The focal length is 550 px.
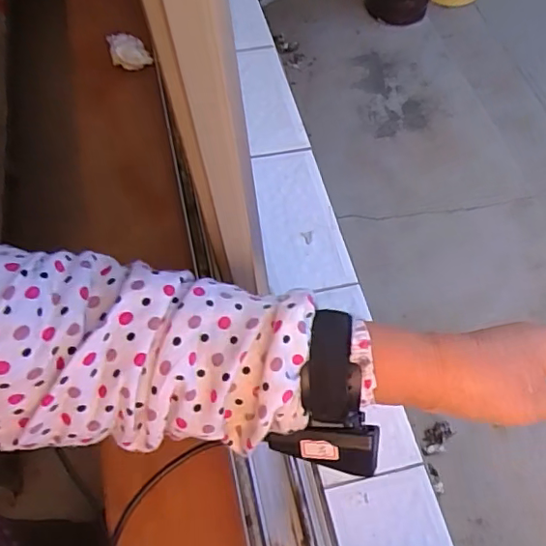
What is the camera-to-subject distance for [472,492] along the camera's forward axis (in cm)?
123.4

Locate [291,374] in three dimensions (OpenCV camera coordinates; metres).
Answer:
(0.011, 0.057, 0.308)

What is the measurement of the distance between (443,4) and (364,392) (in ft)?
7.924

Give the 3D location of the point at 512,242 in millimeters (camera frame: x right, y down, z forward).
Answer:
(721, -93, 1616)

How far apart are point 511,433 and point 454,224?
644 millimetres

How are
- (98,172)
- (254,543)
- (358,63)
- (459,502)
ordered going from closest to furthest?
(254,543) < (98,172) < (459,502) < (358,63)

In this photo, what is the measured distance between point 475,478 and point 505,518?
0.104 metres

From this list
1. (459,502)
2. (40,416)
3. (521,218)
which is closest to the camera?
(40,416)

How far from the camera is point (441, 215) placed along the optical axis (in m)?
1.659

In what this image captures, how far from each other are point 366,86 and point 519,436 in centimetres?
127.3

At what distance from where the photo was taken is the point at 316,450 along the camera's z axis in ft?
1.128

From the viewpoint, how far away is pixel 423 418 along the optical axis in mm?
1322

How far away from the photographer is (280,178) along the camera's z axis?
2.223 feet

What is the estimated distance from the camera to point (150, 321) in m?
0.305

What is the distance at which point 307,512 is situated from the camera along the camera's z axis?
0.459 m

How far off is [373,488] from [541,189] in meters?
1.476

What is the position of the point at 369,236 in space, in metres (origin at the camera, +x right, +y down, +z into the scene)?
(0.294, -0.111, 1.647)

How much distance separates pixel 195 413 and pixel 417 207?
58.68 inches

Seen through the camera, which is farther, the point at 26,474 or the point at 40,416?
the point at 26,474

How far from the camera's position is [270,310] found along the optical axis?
32.3 centimetres

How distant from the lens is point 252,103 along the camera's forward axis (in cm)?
71.5

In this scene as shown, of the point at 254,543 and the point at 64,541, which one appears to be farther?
the point at 64,541

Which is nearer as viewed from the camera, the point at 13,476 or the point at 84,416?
the point at 84,416
